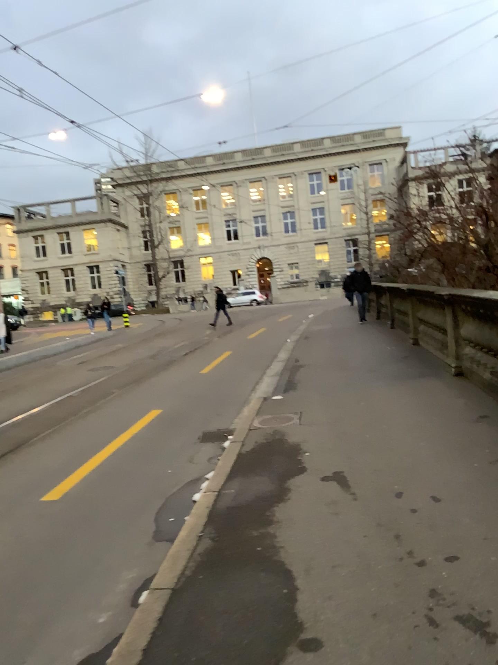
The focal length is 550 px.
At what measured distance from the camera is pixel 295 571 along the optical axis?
9.26 ft

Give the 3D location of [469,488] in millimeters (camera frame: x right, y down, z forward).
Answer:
(1426, 1048, 3533)

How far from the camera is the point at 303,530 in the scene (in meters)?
3.26

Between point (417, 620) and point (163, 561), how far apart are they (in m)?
1.41

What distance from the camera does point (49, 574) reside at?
3.33 m

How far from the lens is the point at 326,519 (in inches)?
132

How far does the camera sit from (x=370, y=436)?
16.0 feet

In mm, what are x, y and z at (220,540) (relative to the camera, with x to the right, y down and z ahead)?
(-164, 1290, 3297)

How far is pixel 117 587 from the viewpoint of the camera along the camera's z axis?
3.09 meters

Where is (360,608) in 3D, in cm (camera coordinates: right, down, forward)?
(50, 125, 243)

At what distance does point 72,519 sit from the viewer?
4.11m

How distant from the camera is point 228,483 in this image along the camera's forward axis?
4234 millimetres

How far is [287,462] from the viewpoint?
177 inches

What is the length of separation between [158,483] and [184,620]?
2144 millimetres
